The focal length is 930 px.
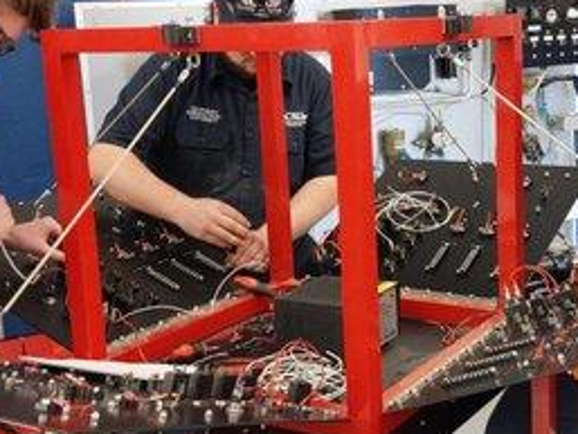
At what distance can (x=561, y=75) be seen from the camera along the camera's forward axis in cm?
386

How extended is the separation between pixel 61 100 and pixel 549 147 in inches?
109

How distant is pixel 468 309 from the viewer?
1751mm

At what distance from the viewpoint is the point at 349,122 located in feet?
4.13

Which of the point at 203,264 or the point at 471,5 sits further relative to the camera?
the point at 471,5

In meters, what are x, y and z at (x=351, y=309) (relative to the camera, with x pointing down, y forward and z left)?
(0.13, 1.34, -0.09)

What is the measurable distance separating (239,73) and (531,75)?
1911 millimetres

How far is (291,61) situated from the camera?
2311 mm

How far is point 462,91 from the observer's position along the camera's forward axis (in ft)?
12.0

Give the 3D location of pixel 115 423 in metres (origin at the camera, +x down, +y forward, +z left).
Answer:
(0.27, 1.24, 0.22)

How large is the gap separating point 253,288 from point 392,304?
39 cm

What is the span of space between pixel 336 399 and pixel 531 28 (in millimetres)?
2581

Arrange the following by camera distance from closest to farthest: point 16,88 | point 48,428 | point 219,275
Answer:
1. point 48,428
2. point 219,275
3. point 16,88

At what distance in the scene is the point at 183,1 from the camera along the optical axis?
333 centimetres

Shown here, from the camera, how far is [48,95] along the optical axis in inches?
64.6

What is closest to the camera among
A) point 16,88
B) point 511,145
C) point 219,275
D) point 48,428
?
point 48,428

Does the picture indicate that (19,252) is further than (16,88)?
No

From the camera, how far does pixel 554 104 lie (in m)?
3.93

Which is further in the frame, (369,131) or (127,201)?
(127,201)

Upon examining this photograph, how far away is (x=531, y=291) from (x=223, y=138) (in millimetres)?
893

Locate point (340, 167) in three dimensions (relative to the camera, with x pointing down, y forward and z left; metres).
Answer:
(-0.07, 1.29, -0.07)

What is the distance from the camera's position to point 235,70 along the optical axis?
7.47ft

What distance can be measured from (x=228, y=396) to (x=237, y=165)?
1.04 meters
